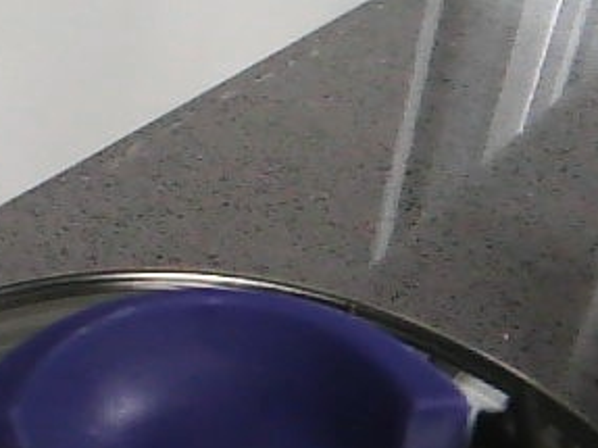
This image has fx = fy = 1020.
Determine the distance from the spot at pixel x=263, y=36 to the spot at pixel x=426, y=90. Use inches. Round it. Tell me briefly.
About 4 inches apart.
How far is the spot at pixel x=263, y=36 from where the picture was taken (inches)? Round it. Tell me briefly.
It's 22 inches away.
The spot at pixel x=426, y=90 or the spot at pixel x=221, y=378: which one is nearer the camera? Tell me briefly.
The spot at pixel x=221, y=378 is closer to the camera.
